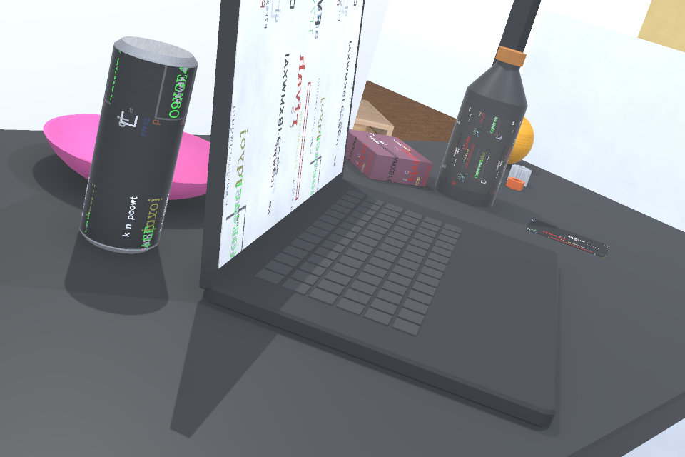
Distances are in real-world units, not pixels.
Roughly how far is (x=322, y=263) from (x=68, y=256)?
17.3cm

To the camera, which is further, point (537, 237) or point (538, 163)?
point (538, 163)

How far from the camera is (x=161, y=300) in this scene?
508 mm

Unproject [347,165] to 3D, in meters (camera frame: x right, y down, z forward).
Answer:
(0.006, -0.070, 0.930)

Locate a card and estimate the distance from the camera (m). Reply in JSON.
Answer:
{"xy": [568, 238], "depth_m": 0.898}

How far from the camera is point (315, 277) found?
0.57 meters

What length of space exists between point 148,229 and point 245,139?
0.300ft

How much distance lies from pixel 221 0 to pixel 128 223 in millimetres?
161

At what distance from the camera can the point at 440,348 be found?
526 mm

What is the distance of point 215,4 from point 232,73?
2.330ft

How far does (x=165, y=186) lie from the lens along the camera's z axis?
55.2 centimetres

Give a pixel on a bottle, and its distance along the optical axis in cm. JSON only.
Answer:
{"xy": [484, 133], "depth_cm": 89.0}

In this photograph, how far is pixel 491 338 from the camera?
0.56 meters

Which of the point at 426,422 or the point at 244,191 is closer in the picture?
the point at 426,422

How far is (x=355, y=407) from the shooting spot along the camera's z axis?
45.6 cm

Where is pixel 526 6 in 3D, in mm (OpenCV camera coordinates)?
(762, -919, 3498)

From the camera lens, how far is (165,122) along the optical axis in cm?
52.8

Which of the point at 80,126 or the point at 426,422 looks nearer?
the point at 426,422

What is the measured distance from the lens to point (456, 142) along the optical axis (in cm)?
91.1
